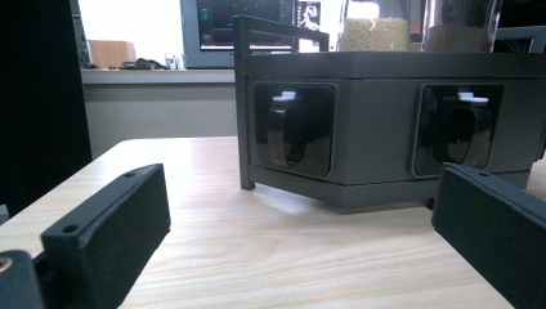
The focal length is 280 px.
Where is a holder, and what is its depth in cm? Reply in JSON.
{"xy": [379, 148], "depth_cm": 19.7}
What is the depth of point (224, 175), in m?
0.299
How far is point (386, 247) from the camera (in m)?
0.171
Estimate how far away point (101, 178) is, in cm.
28.9
